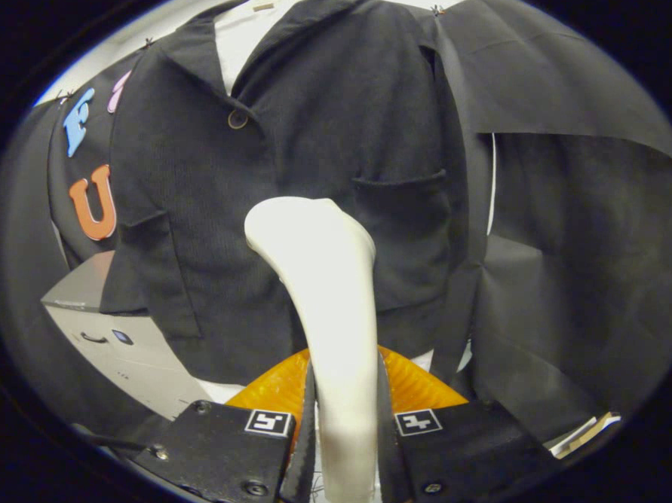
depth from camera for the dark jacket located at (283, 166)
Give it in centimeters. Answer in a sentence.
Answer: Looking through the camera, the dark jacket located at (283, 166) is about 19.2 centimeters away.
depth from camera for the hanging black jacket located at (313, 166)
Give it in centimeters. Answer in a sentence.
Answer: Looking through the camera, the hanging black jacket located at (313, 166) is about 19.6 centimeters away.
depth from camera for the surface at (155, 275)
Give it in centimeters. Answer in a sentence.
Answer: Looking through the camera, the surface at (155, 275) is about 20.8 centimeters away.
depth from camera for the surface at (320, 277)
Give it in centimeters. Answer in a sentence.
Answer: Looking through the camera, the surface at (320, 277) is about 12.8 centimeters away.
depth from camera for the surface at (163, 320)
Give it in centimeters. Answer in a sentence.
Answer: Looking through the camera, the surface at (163, 320) is about 22.7 centimeters away.
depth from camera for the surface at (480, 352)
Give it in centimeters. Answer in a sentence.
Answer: Looking through the camera, the surface at (480, 352) is about 77.2 centimeters away.
